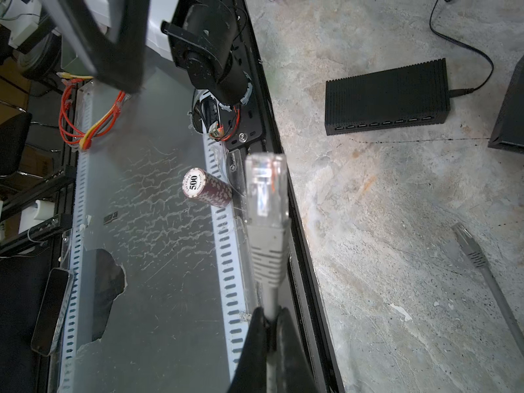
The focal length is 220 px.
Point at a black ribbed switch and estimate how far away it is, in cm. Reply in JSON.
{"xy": [386, 98], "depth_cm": 27.7}
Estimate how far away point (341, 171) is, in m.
0.304
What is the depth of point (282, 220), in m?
0.069
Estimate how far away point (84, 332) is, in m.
0.417
